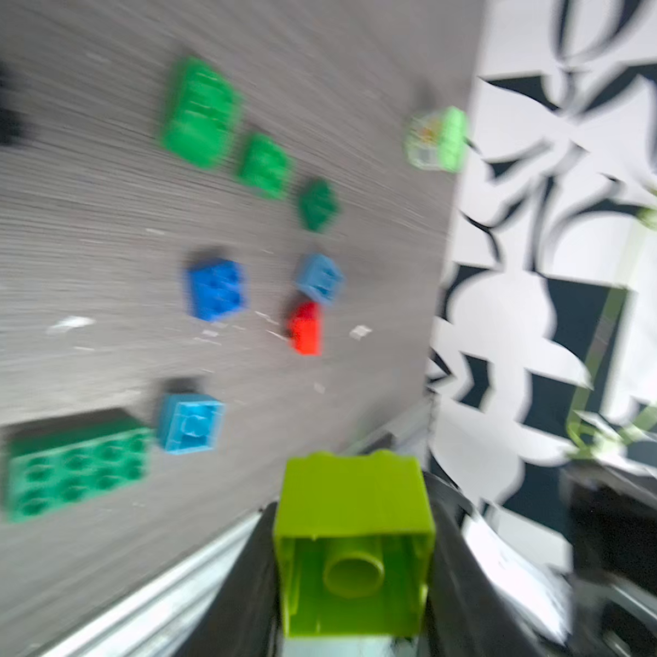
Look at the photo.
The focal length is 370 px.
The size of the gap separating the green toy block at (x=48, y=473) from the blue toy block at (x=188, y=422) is 1.6 cm.
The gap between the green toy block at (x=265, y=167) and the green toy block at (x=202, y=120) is 2.4 cm.
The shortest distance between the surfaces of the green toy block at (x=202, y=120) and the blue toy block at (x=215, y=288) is 5.7 cm.
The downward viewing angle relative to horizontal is 33 deg.
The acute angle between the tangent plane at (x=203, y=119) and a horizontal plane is 5 deg.
